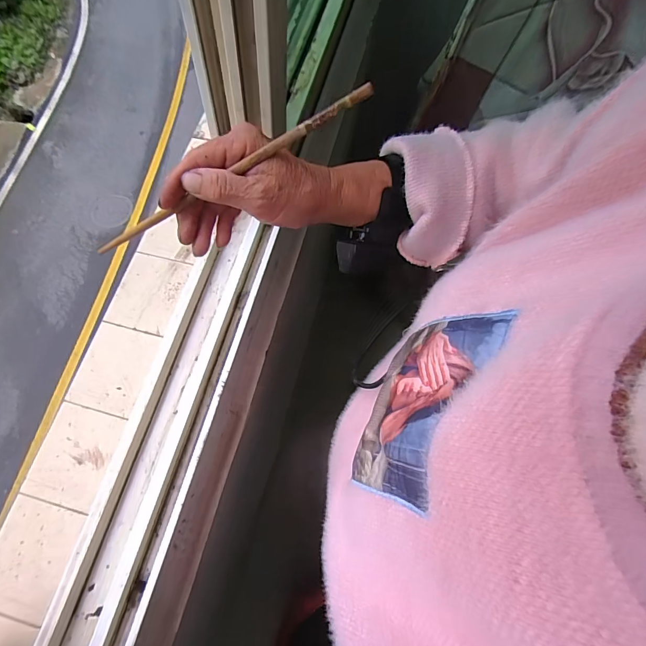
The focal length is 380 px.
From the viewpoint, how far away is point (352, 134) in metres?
0.896

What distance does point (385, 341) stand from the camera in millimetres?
1287

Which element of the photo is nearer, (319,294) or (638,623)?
(638,623)

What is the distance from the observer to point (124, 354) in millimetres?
428

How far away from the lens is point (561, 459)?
0.123m

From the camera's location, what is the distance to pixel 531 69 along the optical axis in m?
0.679

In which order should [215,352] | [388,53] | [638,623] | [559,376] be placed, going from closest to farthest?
1. [638,623]
2. [559,376]
3. [215,352]
4. [388,53]

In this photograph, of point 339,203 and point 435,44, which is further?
point 435,44

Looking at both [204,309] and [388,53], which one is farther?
[388,53]

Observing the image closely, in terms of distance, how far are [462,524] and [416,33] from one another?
91.2 cm

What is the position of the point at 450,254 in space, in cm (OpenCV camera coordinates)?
(10.7, -5.7, 33.2)

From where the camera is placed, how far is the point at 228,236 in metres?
0.319

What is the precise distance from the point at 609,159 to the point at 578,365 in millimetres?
133

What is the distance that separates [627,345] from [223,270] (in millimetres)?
400

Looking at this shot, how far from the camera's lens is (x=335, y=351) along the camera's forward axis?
1.344 metres

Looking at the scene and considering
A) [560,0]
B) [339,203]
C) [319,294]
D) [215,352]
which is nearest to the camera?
[339,203]

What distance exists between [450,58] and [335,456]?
725 millimetres

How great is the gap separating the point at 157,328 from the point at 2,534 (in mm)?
257

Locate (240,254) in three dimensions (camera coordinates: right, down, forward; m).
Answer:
(-0.098, -0.079, 0.441)

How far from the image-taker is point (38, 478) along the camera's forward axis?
1.223 ft

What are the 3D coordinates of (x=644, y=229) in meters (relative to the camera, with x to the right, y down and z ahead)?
(0.132, -0.038, 0.166)

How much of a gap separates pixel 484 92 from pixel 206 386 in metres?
0.706

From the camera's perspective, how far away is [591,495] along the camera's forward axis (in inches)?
4.58
